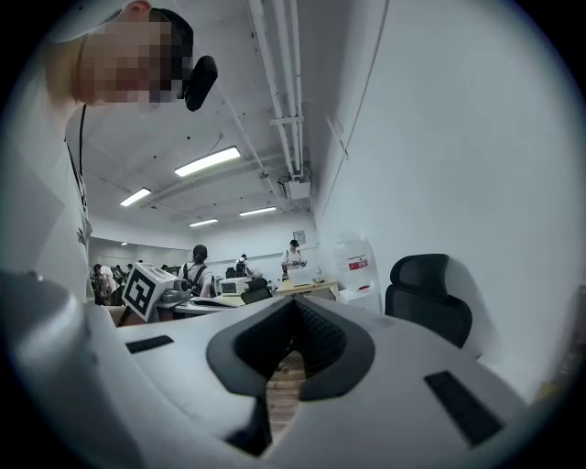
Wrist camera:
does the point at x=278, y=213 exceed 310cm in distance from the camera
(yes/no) yes
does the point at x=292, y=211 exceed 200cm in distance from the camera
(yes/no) yes
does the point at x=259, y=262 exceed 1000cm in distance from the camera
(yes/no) no
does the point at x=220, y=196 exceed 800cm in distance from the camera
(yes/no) no
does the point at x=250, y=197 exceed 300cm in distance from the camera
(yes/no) yes
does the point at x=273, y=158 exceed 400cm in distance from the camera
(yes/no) no
